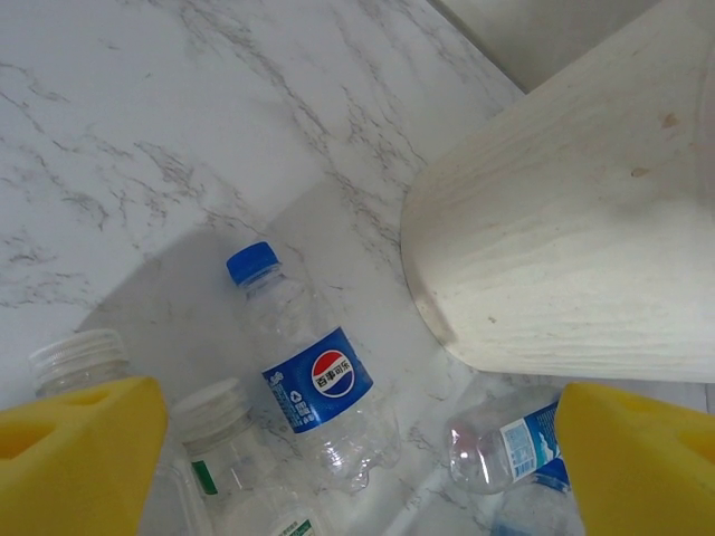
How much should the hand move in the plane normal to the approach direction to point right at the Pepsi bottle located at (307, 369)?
You'd move 3.0 cm to the left and 10.0 cm down.

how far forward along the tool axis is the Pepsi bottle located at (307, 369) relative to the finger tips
I'd say 11.8 cm.

